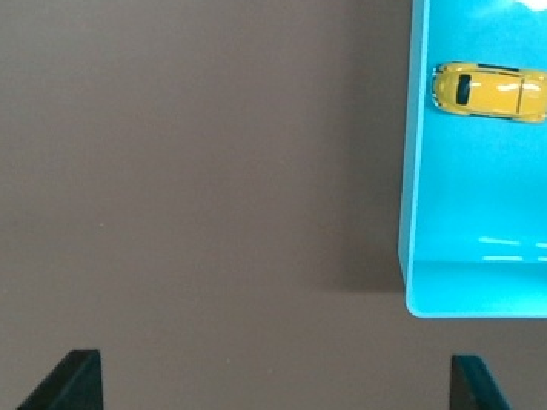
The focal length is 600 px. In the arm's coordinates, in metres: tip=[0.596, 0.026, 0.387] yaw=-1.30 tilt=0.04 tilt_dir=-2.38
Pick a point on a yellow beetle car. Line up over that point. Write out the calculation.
Yellow beetle car: at (467, 88)
Going straight down, the gripper lands at: (296, 152)
Gap right in the image ~ 0.147 m
Gap up in the image ~ 0.060 m
Image right, in the arm's axes = (cos(yaw), sin(yaw)) = (cos(-1.30), sin(-1.30)) = (0.267, -0.964)
Image up, in the arm's axes = (-sin(yaw), cos(yaw)) = (0.964, 0.267)
Move = gap right * image right + gap up * image up = 0.147 * (0.267, -0.964) + 0.060 * (0.964, 0.267) = (0.097, -0.126) m
New position = tip + move = (0.596, 0.026) + (0.097, -0.126) = (0.693, -0.100) m
Length of the move = sqrt(0.097**2 + (-0.126)**2) = 0.159 m
Already lined up (within 0.02 m)? 0.159 >= 0.02, so no
